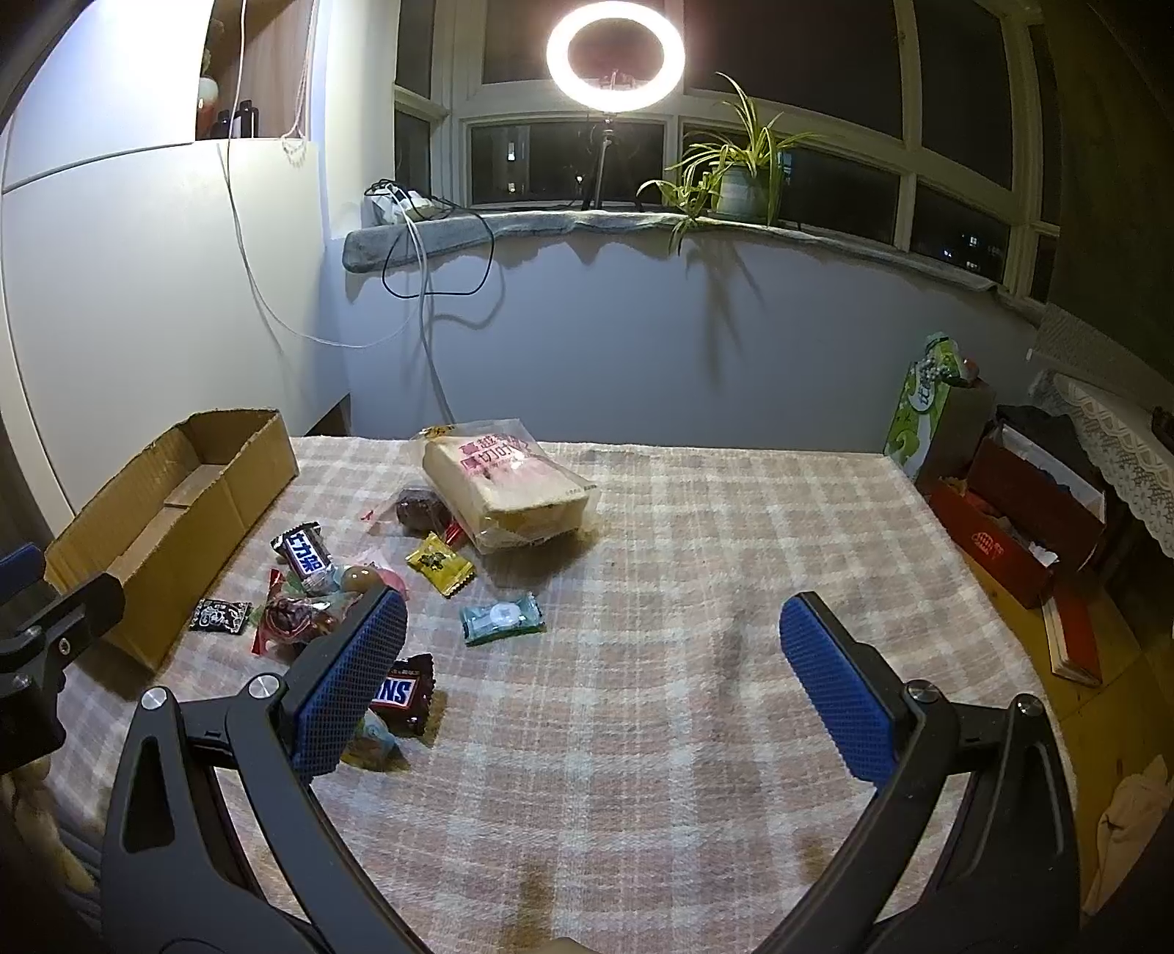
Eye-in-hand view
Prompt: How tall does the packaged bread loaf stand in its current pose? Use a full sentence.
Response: The packaged bread loaf rises 6.1 centimetres from the tabletop.

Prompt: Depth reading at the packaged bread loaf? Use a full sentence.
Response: From the viewpoint of this photo, the packaged bread loaf is 27.4 centimetres away.

